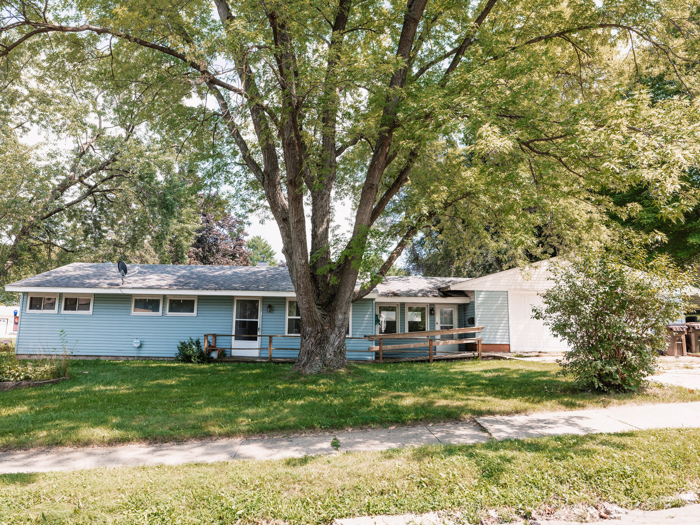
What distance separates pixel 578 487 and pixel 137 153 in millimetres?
20133

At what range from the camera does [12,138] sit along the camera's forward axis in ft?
55.2

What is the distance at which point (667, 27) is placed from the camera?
10.4 metres

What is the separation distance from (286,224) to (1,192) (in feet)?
46.8

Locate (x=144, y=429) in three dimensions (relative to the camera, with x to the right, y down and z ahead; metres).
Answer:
(-2.98, 2.42, 5.92)

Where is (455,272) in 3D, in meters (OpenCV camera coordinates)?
(7.96, 0.76, 32.14)

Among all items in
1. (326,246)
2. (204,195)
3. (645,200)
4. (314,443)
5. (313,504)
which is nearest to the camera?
(313,504)

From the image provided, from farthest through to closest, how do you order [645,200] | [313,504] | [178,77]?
[645,200] → [178,77] → [313,504]

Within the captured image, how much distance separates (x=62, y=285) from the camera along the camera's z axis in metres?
14.9

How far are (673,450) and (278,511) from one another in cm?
435

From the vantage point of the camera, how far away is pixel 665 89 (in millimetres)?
17899

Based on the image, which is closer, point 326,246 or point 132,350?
point 326,246

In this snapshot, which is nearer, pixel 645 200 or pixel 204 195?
pixel 204 195

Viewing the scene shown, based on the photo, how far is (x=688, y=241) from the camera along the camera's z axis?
1820cm

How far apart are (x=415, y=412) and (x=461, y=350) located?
12424mm

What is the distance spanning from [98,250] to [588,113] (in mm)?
22323

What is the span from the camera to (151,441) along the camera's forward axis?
222 inches

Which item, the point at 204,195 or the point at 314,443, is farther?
the point at 204,195

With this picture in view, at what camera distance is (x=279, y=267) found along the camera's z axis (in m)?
20.2

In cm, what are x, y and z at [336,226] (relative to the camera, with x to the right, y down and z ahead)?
(-56, -139, 1629)

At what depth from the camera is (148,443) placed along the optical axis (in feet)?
18.4

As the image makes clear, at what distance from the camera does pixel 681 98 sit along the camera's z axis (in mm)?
10366

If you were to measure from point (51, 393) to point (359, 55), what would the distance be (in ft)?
30.6
